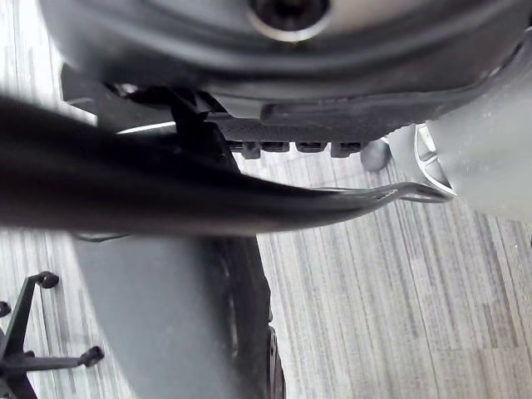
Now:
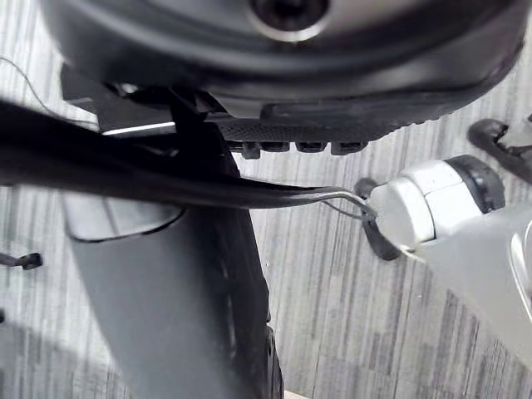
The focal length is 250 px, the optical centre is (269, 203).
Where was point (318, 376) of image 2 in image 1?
[439, 377]
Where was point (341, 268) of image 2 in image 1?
[418, 248]
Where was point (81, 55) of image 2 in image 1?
on the gripper
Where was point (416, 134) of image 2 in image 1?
hidden
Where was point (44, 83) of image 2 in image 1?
hidden
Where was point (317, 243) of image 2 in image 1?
[381, 231]
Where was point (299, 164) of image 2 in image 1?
[332, 161]
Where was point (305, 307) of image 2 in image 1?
[395, 304]
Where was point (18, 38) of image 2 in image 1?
hidden
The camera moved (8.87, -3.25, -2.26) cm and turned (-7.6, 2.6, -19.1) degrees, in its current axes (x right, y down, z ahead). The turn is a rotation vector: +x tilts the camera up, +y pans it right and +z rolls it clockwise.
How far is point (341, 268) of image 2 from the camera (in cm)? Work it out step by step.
In image 1: (418, 248)
Lens distortion: small
With the camera's turn undone = (418, 248) rotated by (7.6, -2.6, 19.1) degrees = (383, 256)
Shift in x = 383 − 341 = 42 px
Pixels from centre = 383 − 269 = 114 px
Depth = (focal length × move right − pixels from centre × move ahead) / shift = (250 × 8.87 − 114 × (-2.26)) / 42 = (2217.5 − (-257.64)) / 42 = 2475.14 / 42 = 58.9 cm
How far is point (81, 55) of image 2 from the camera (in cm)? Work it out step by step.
In image 1: it moves with the camera, so can't triangulate
Depth ≈ 4.5 cm
